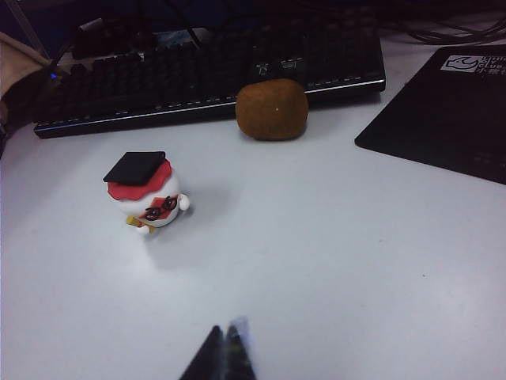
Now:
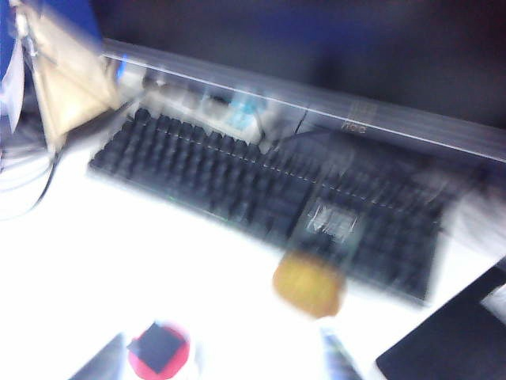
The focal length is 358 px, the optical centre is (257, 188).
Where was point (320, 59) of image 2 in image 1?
out of view
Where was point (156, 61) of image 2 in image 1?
out of view
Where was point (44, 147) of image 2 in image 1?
out of view
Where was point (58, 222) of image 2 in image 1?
[18, 169]
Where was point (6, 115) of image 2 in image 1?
out of view
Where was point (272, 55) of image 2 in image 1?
out of view
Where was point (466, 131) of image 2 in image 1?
out of view
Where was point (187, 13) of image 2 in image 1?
out of view
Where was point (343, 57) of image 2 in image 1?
out of view
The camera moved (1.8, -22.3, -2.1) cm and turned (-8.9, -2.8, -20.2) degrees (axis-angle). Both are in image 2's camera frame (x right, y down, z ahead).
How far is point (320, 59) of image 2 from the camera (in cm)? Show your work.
In image 1: out of view, so can't triangulate
Estimated depth ≈ 35.4 cm
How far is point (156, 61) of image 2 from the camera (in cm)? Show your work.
In image 1: out of view, so can't triangulate
Estimated depth ≈ 43.0 cm
